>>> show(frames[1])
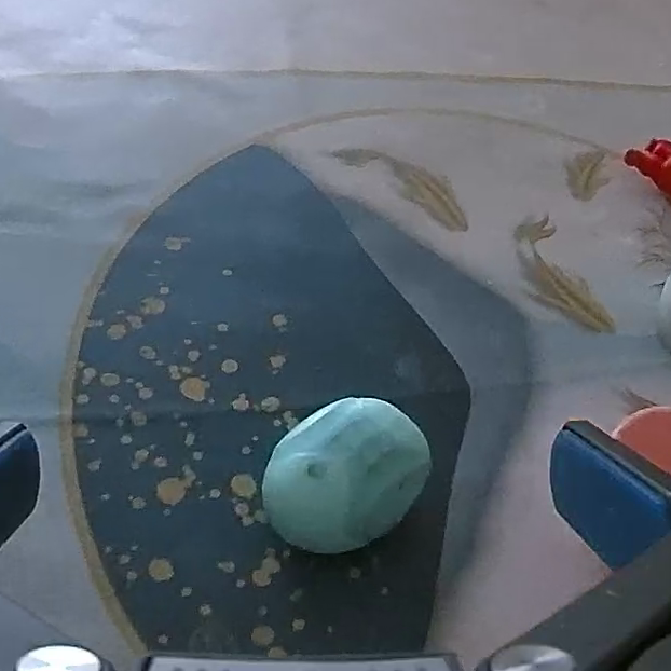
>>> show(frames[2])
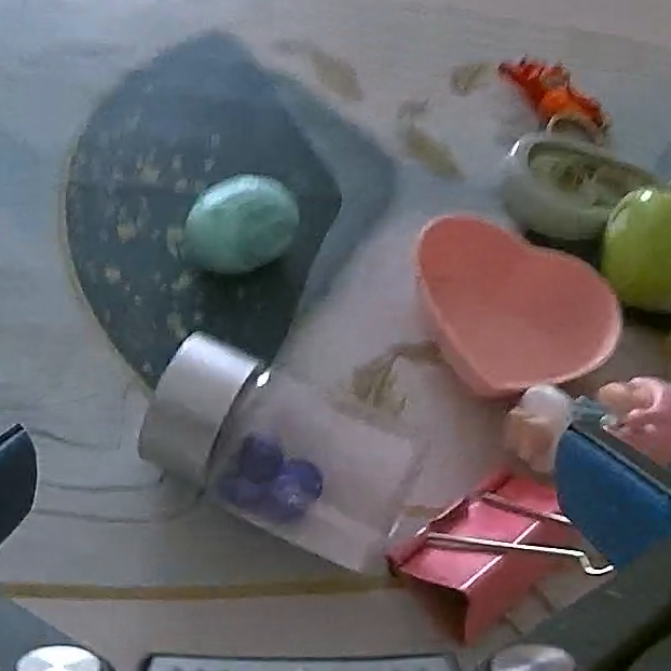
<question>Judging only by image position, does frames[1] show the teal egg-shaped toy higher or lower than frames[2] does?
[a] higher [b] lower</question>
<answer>b</answer>
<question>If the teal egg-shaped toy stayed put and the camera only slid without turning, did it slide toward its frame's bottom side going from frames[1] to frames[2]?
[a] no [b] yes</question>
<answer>b</answer>
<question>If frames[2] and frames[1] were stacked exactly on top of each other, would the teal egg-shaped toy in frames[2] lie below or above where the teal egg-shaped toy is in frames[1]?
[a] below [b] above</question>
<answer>b</answer>
